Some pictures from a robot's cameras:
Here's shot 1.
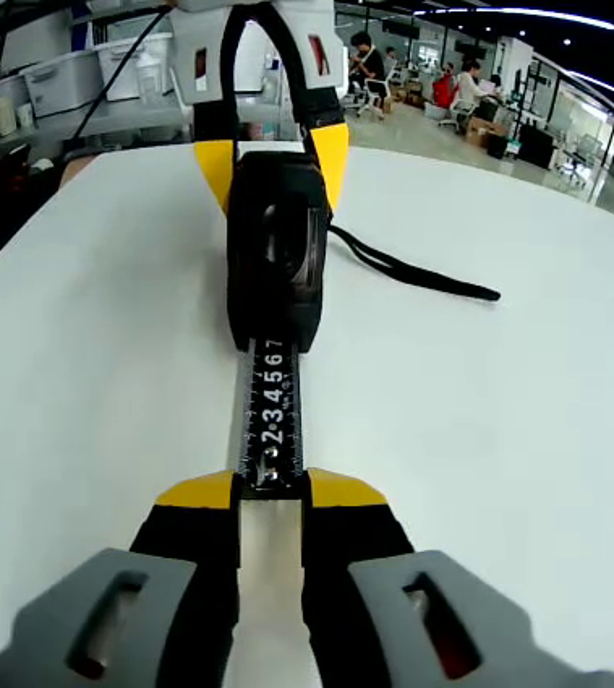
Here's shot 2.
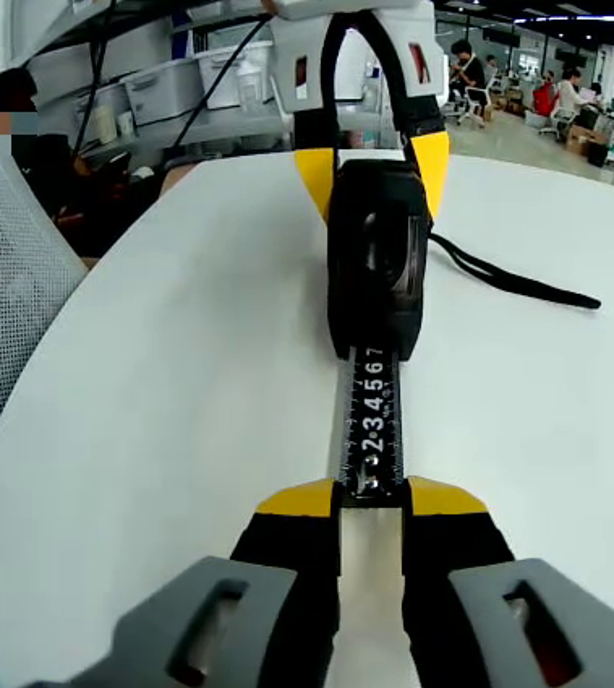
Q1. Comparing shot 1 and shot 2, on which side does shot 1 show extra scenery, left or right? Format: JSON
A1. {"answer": "right"}

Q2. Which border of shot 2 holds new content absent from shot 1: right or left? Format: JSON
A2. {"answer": "left"}

